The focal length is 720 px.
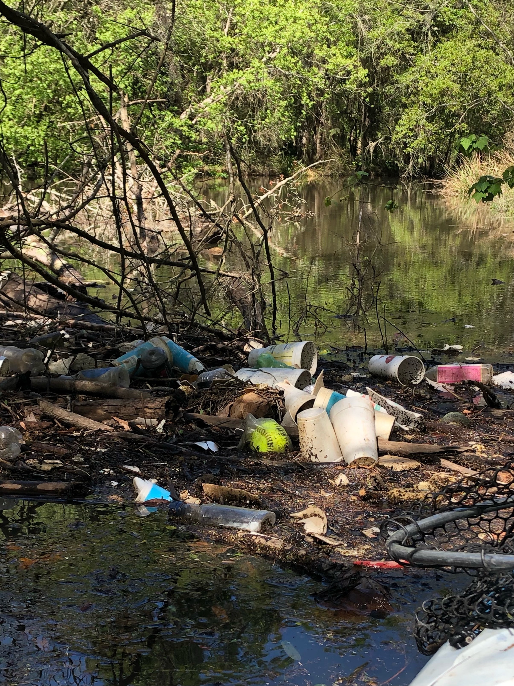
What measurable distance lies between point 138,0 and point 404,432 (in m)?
18.8

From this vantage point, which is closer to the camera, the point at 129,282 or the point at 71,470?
the point at 71,470

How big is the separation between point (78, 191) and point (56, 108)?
542 inches

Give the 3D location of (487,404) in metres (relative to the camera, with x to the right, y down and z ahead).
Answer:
(1.79, 0.48, 5.55)

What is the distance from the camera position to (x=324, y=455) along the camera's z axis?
14.4 feet

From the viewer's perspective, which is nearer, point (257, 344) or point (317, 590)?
point (317, 590)

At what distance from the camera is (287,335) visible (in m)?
8.12

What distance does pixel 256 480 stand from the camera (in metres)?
4.06

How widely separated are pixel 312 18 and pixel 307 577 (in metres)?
27.3

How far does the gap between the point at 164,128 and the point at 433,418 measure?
47.3 feet

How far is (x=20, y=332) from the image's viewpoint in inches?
249

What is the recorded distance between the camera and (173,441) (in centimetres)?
459

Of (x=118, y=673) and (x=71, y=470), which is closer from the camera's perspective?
(x=118, y=673)

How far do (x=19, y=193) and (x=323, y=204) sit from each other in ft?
69.2

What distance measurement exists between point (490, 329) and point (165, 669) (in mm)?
6849

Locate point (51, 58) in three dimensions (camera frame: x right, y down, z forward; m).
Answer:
(-4.82, -6.65, 16.73)

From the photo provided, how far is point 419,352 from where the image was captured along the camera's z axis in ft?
24.4

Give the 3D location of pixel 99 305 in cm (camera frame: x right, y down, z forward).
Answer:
(-120, -28, 544)

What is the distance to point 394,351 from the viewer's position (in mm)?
7566

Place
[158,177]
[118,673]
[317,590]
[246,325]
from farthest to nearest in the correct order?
[246,325] → [158,177] → [317,590] → [118,673]

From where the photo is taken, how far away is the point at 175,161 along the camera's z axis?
14.9 metres

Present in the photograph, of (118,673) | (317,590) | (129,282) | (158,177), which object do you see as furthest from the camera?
(129,282)

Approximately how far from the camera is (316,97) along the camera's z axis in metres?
29.7
